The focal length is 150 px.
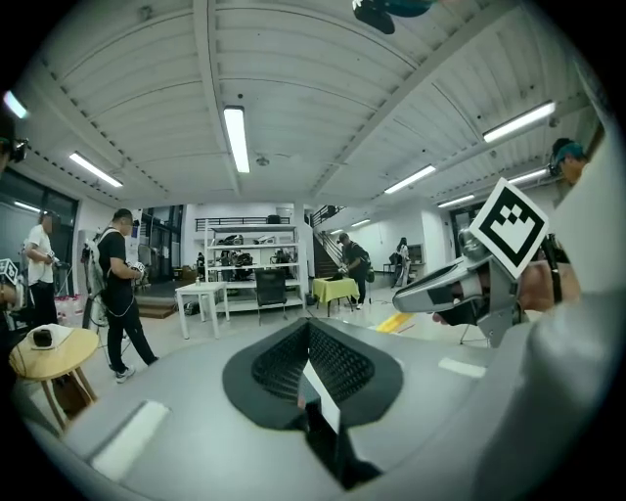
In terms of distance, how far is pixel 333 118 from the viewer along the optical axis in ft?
5.254

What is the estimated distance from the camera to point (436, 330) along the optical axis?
62.40 inches

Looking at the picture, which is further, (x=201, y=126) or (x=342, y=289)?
(x=342, y=289)

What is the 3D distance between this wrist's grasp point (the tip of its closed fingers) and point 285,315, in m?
2.967

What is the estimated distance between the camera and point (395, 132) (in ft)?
5.697

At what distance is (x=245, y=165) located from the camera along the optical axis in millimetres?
1960

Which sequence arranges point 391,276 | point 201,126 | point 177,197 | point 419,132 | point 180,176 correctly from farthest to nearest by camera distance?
1. point 391,276
2. point 177,197
3. point 180,176
4. point 419,132
5. point 201,126

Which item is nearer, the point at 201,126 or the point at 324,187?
the point at 201,126

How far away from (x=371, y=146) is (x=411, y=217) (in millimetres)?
3336

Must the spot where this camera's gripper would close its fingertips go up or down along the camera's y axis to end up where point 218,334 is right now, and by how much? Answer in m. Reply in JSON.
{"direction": "down", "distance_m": 1.247}

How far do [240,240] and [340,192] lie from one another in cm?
294.5

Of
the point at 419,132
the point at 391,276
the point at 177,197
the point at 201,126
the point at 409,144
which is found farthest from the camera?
the point at 391,276

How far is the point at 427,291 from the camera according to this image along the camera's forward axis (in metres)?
0.133

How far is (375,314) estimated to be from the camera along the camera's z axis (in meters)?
2.521

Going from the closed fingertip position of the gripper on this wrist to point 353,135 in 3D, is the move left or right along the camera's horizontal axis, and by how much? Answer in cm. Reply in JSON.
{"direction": "right", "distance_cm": 67.7}

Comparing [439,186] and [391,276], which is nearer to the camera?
[439,186]

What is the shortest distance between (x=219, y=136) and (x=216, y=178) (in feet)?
5.108

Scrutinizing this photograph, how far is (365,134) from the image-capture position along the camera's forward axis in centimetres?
172.0

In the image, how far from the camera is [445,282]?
120mm

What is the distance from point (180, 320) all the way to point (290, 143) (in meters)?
3.867

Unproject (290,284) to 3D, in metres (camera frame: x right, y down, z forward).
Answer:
(-0.402, 0.808, 3.159)

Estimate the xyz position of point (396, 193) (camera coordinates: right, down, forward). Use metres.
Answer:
(2.633, -1.639, 3.922)

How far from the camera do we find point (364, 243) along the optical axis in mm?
6175

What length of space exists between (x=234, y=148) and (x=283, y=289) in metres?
2.226

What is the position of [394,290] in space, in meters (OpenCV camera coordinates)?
(2.584, 1.295, 4.007)

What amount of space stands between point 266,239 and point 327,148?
2.146 metres

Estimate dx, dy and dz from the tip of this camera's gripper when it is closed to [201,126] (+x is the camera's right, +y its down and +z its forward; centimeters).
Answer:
(-147.7, -169.6, 127.2)
